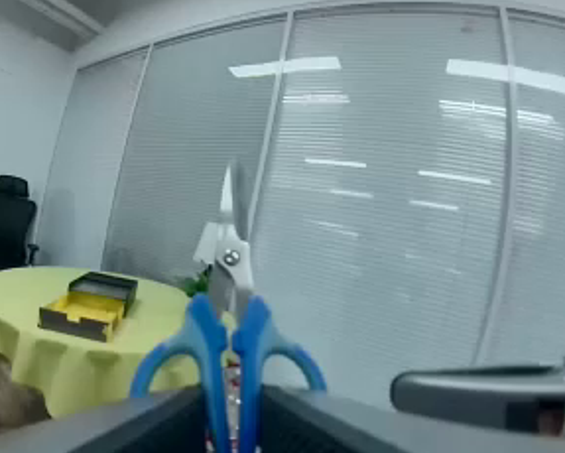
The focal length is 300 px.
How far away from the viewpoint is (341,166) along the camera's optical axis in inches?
52.64

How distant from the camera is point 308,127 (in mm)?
1414

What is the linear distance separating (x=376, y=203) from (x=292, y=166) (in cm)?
42.5

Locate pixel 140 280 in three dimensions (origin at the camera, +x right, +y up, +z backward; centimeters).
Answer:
(-74.0, -28.7, -142.5)

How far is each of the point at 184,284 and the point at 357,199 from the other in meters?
0.802

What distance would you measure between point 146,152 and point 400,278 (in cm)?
162.2

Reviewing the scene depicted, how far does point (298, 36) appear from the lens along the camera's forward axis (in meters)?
1.501

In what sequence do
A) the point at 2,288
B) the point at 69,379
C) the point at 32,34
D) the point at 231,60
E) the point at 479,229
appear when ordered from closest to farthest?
the point at 69,379 → the point at 2,288 → the point at 479,229 → the point at 231,60 → the point at 32,34

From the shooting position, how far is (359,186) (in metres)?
1.299

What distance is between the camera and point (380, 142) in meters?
1.293

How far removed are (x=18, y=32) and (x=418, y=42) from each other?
10.367 ft

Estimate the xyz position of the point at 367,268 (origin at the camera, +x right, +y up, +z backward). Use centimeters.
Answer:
(35.6, -17.4, -124.5)

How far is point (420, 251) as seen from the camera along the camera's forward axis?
1.186 m

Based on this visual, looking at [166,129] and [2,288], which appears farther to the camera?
[166,129]

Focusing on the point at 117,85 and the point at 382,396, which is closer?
the point at 382,396

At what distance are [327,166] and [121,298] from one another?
40.15 inches

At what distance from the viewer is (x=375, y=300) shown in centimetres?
121.6

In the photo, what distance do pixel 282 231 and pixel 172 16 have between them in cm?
185.4

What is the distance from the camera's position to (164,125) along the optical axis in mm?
1744

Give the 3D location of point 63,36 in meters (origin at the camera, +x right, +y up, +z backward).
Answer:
(-2.097, 1.985, -2.198)

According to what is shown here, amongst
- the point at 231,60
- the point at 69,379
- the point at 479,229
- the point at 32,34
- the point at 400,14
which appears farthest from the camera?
the point at 32,34

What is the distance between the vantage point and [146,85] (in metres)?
1.862
